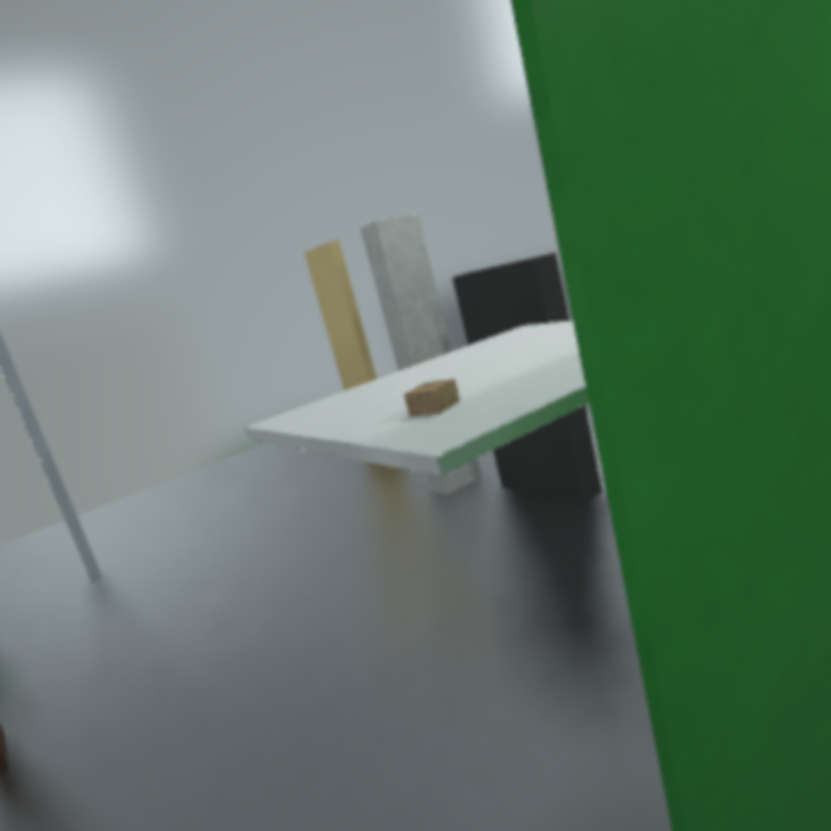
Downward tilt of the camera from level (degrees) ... 12
